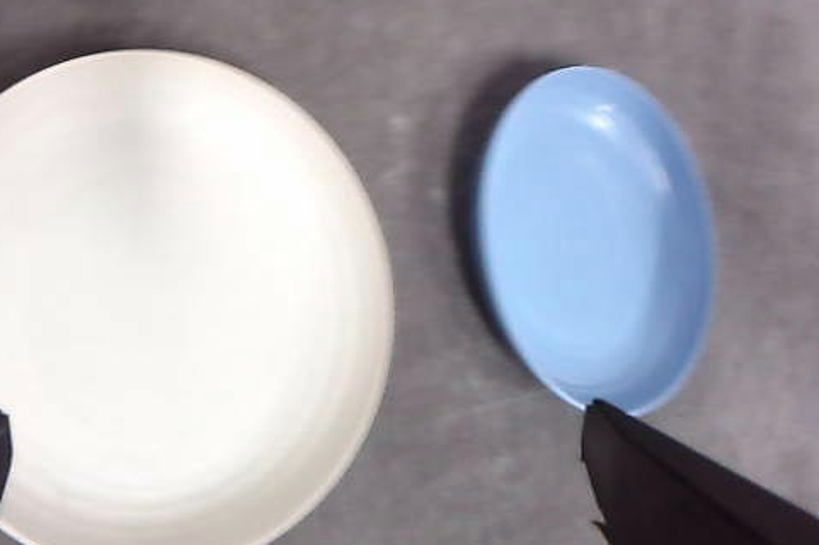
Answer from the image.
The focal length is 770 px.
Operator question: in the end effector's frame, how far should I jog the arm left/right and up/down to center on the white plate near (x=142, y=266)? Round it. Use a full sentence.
It's 7 centimetres left and 5 centimetres down in the gripper's frame.

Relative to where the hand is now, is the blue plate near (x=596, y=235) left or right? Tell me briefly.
Right for the blue plate near (x=596, y=235).

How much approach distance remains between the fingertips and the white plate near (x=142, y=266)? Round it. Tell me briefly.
Looks like 19 centimetres.

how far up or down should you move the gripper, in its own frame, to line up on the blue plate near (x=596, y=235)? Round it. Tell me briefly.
The gripper should go 9 centimetres down.

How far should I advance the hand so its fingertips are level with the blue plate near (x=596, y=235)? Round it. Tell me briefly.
Still 33 centimetres.

